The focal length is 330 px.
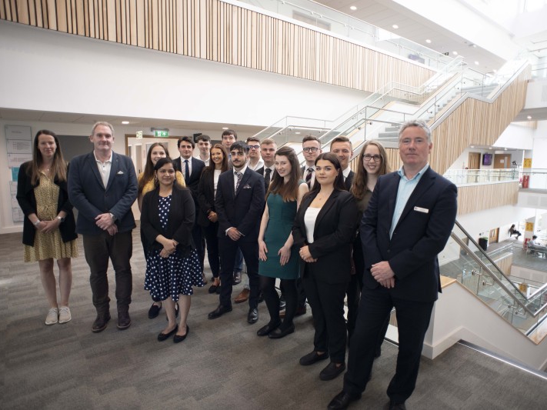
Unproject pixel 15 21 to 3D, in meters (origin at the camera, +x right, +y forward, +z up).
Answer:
(-4.43, 5.70, 3.14)

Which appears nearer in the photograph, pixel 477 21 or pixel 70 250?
pixel 70 250

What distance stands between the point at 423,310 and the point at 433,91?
33.5 feet

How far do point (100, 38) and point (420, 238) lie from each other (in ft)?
23.5

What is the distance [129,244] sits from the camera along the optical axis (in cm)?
331

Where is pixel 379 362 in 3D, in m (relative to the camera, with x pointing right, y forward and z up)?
(0.88, 2.72, -1.30)

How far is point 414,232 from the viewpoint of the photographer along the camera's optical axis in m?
1.94

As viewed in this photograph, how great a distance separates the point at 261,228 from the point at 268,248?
0.21 metres

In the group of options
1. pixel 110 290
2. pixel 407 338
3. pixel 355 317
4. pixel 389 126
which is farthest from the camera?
pixel 389 126

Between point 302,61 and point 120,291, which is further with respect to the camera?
point 302,61

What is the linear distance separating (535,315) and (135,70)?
29.0ft

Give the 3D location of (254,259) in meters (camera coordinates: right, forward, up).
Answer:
(-0.20, 3.47, -0.57)

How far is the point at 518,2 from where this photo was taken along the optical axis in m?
15.7

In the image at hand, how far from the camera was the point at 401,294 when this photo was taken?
1.98 meters

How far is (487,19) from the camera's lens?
14.2 meters

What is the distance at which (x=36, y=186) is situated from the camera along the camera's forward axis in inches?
129

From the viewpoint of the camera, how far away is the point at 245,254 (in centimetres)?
343

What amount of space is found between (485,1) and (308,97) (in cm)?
1036

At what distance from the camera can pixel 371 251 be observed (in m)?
2.09

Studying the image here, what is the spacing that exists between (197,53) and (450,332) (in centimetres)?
751

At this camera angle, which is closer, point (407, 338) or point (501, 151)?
point (407, 338)

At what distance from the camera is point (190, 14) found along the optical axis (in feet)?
24.6

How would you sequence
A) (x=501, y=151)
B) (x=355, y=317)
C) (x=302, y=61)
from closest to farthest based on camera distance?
(x=355, y=317) < (x=302, y=61) < (x=501, y=151)
